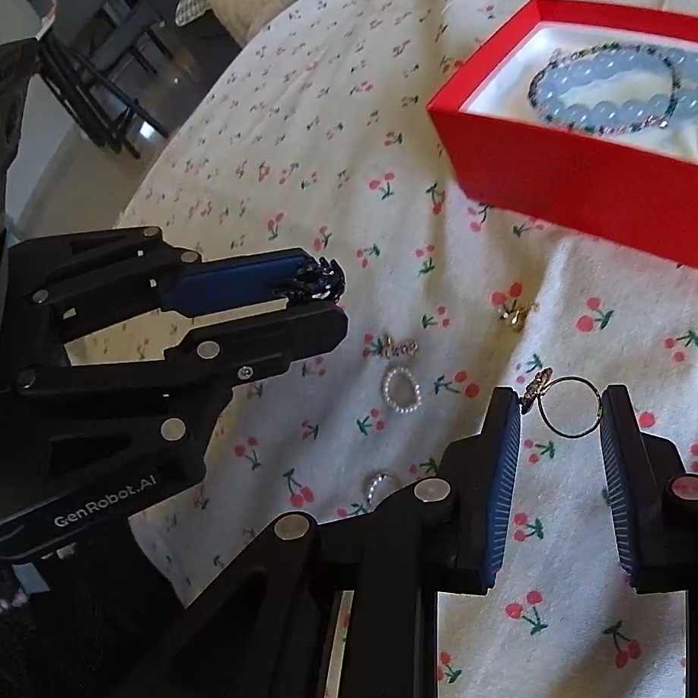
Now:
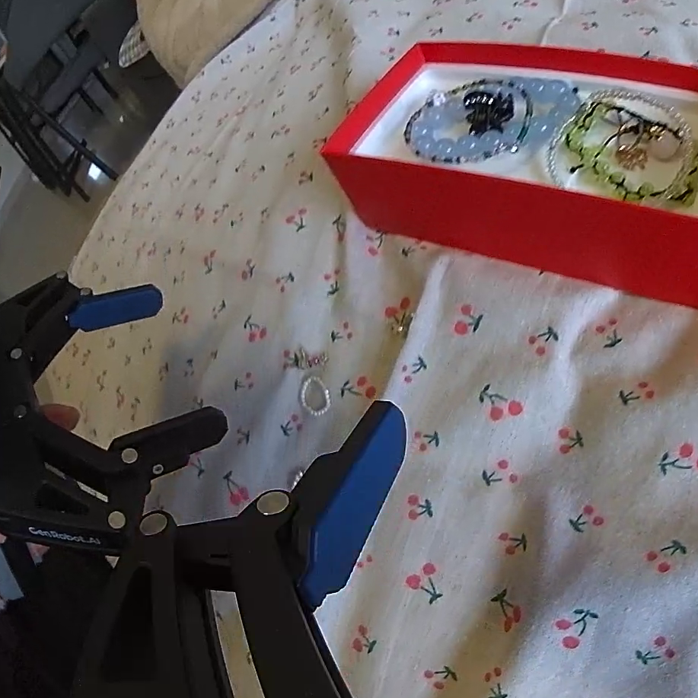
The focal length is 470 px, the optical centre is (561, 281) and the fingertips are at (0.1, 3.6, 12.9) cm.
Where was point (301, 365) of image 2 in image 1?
[386, 353]
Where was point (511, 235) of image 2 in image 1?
[649, 220]
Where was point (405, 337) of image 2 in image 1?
[520, 330]
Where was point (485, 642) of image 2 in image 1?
[592, 678]
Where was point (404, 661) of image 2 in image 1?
[493, 692]
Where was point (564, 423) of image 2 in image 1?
[697, 439]
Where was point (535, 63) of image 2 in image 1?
[671, 32]
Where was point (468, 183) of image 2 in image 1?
[609, 155]
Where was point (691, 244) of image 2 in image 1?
out of view
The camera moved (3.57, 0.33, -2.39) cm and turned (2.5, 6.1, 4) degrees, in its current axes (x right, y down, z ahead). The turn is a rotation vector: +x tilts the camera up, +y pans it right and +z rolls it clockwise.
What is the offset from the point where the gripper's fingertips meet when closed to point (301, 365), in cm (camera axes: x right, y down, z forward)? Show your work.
In image 1: (386, 353)
Lens distortion: too large to triangulate
Depth by eye ≈ 20.3 cm
Right of the camera ≈ -12.8 cm
Down from the camera ≈ 4.1 cm
From the fingertips = (right, down, depth) − fingertips = (-12.8, 4.1, 20.3) − (0.1, 3.6, 12.9) = (-12.9, 0.5, 7.4) cm
Between the fingers? no
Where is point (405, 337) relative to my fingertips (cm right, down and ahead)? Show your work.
In image 1: (520, 330)
Lens distortion: too large to triangulate
Depth by eye ≈ 20.0 cm
Right of the camera ≈ -7.0 cm
Down from the camera ≈ 2.5 cm
From the fingertips = (right, down, depth) − fingertips = (-7.0, 2.5, 20.0) − (0.1, 3.6, 12.9) = (-7.1, -1.1, 7.1) cm
Between the fingers? no
